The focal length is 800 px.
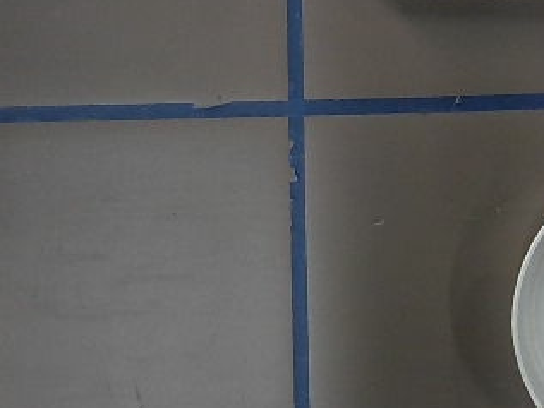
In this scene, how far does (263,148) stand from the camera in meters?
0.50

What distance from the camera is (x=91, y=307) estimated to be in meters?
0.52

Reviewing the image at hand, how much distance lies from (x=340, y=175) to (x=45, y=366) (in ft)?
0.74

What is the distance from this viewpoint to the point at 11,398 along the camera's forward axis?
1.724 feet

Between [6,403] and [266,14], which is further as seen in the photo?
[6,403]

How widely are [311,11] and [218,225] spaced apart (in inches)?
5.75

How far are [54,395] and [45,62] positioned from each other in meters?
0.21

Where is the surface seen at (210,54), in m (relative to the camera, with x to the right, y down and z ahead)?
(-0.038, -0.094, 0.498)

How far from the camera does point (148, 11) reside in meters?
0.50

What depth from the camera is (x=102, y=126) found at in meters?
0.51

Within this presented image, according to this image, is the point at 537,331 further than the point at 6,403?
No

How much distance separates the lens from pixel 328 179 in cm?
49.9

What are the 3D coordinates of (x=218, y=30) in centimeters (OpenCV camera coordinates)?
(-3.3, -10.8, 49.6)

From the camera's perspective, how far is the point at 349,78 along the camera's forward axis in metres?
0.49

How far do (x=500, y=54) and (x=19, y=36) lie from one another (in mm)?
299

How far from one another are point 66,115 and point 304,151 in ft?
0.50

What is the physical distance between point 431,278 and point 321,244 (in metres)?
0.07

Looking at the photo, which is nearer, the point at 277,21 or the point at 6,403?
the point at 277,21

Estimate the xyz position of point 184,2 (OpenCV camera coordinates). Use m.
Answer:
(-0.054, -0.125, 0.496)

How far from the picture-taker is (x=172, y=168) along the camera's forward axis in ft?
1.66

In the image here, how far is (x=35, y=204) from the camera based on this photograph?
51.4cm
